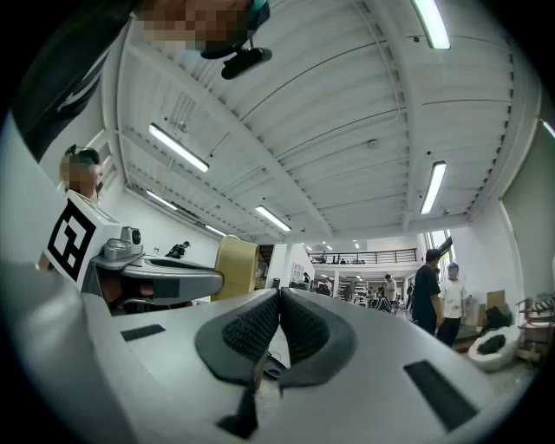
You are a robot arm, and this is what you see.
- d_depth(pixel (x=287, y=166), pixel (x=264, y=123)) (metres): 0.58
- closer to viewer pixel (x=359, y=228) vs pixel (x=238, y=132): pixel (x=238, y=132)
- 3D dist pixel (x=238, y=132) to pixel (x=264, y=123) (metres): 0.38
